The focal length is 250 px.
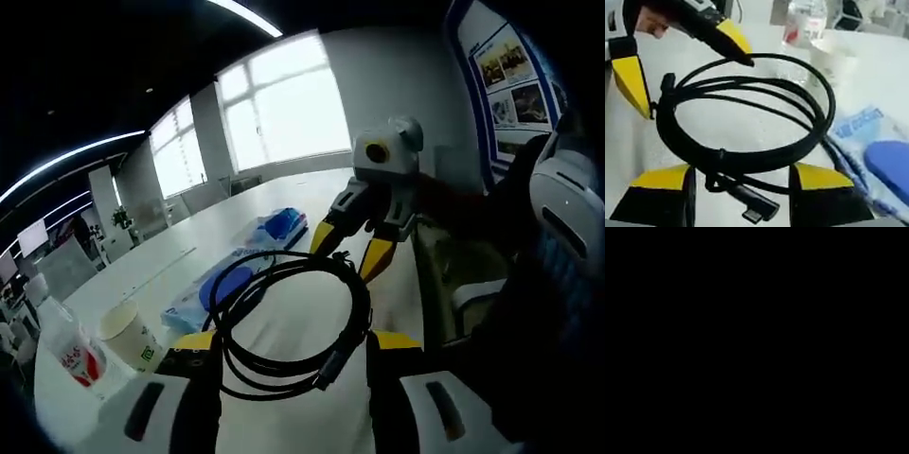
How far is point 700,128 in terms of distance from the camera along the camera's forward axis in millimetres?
262

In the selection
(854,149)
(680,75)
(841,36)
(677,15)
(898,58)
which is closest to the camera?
(677,15)

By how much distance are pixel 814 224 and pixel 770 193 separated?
136mm

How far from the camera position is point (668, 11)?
217 mm

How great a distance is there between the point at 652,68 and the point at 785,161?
30.2 cm

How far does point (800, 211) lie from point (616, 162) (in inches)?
7.04

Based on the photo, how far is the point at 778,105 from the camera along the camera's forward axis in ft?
1.080

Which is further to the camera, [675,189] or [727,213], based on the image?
[727,213]

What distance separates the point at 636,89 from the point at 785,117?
19.2 cm

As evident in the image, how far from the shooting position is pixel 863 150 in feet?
0.847

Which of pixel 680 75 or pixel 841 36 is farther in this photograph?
pixel 841 36

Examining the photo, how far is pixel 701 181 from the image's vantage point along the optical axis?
0.668ft

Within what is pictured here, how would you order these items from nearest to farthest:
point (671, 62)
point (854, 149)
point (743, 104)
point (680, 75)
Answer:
1. point (854, 149)
2. point (743, 104)
3. point (680, 75)
4. point (671, 62)

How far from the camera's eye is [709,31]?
0.212 m

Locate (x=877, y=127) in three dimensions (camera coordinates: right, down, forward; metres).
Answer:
(0.151, 0.025, 0.288)

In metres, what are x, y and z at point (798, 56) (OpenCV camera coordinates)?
(0.062, -0.084, 0.357)

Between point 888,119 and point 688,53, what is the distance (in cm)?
35.2

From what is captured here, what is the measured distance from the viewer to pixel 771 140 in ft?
0.877

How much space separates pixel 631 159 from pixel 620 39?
108mm

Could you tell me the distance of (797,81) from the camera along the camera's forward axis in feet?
1.271

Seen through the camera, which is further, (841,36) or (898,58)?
(841,36)

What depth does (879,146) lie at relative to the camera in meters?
0.258

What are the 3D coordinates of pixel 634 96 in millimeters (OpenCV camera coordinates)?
(-84, -9, 155)
